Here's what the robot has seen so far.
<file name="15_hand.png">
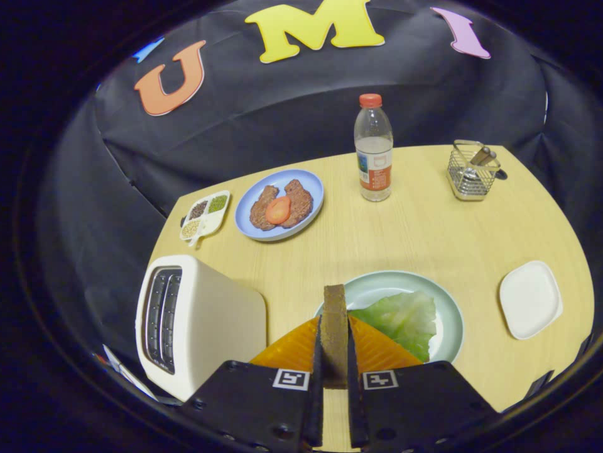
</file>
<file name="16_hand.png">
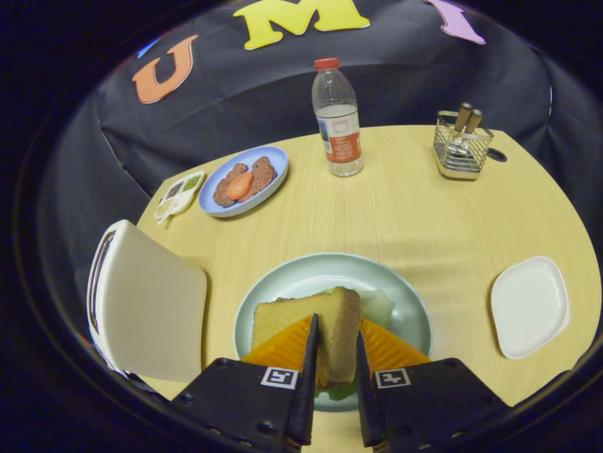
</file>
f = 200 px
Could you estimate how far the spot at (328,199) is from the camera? ~311mm
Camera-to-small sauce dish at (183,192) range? ~459mm
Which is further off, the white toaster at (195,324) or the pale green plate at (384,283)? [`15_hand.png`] the pale green plate
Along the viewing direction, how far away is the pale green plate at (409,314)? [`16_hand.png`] ~155mm
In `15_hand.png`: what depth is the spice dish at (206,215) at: ~494mm
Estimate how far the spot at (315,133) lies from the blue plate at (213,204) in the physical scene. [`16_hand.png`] ~403mm
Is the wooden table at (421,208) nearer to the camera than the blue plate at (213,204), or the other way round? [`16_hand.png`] the wooden table
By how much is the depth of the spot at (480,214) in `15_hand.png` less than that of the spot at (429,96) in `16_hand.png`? 114mm
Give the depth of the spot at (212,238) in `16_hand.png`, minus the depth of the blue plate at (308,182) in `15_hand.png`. -117mm
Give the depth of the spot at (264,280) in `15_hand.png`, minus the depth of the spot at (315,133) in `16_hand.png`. -235mm
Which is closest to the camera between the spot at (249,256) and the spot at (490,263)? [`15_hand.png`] the spot at (490,263)
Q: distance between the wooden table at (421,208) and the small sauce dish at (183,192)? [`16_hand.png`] ~531mm
